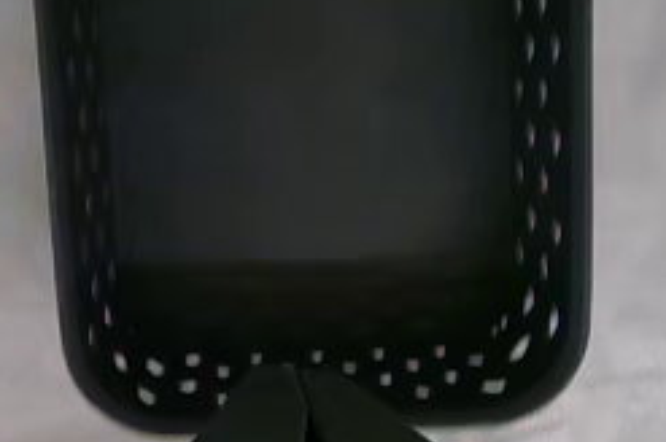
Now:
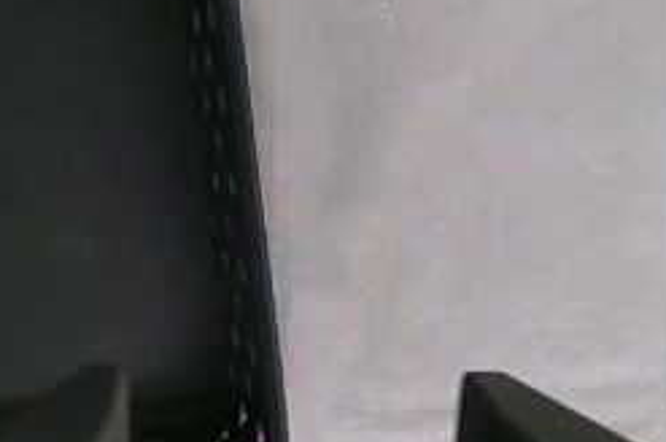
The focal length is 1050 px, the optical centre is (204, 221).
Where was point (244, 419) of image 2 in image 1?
[531, 304]
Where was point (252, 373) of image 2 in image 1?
[550, 254]
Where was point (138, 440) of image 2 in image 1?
[407, 319]
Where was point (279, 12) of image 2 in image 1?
out of view
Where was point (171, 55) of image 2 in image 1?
out of view
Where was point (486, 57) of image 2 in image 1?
out of view
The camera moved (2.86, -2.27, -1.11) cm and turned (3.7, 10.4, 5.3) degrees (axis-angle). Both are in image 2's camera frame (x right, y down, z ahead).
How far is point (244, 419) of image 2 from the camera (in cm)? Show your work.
In image 1: (531, 304)
Lens distortion: small
Without the rotation = (531, 304) rotated by (-3.7, -10.4, -5.3) degrees = (342, 347)
Shift in x = 342 - 244 = 98 px
Pixels from centre = 342 - 204 = 138 px
Depth = (focal length × move right - pixels from centre × move ahead) / shift = (1050 × 2.86 - 138 × (-1.11)) / 98 = (3003 - (-153.18)) / 98 = 3156.18 / 98 = 32.2 cm
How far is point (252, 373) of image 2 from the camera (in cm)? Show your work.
In image 1: (550, 254)
Lens distortion: small
Without the rotation = (550, 254) rotated by (-3.7, -10.4, -5.3) degrees = (354, 297)
Shift in x = 354 - 252 = 102 px
Pixels from centre = 354 - 204 = 150 px
Depth = (focal length × move right - pixels from centre × move ahead) / shift = (1050 × 2.86 - 150 × (-1.11)) / 102 = (3003 - (-166.5)) / 102 = 3169.5 / 102 = 31.1 cm
